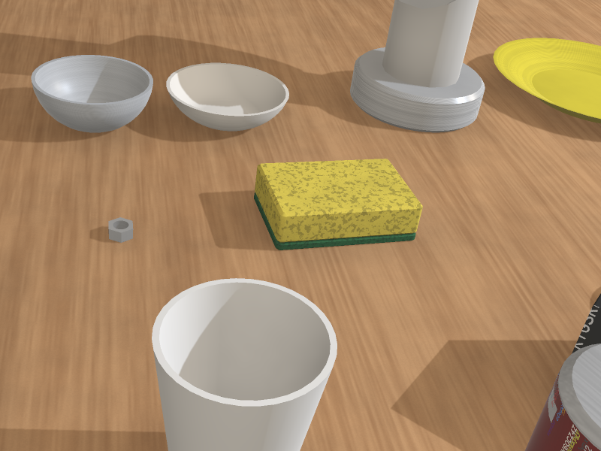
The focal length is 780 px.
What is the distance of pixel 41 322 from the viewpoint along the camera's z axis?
0.45 metres

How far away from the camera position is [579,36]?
101.5cm

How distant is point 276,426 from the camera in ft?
1.02

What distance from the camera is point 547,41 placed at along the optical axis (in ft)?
3.00

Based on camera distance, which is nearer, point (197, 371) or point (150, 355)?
point (197, 371)

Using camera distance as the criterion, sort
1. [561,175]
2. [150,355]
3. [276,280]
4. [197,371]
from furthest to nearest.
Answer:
[561,175] → [276,280] → [150,355] → [197,371]

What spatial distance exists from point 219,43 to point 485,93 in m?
0.29

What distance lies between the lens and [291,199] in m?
0.54

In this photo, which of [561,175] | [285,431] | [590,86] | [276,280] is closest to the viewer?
[285,431]

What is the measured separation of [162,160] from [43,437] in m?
0.28

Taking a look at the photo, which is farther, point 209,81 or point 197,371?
point 209,81

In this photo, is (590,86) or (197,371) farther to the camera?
(590,86)

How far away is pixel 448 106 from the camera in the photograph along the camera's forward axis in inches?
27.86

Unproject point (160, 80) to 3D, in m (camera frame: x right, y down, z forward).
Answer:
(-0.134, -0.138, 0.742)

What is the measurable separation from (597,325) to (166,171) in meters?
0.34

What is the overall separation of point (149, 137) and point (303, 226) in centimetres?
18.8

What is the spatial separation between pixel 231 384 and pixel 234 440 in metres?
0.07

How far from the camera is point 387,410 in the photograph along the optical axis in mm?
430

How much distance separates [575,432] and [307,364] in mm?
119

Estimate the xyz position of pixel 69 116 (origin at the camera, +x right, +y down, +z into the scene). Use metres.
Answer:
(-0.181, -0.085, 0.610)

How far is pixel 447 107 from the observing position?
70.7 cm

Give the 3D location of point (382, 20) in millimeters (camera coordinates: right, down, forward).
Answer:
(102, -255, 967)

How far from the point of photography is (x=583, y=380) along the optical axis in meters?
0.31
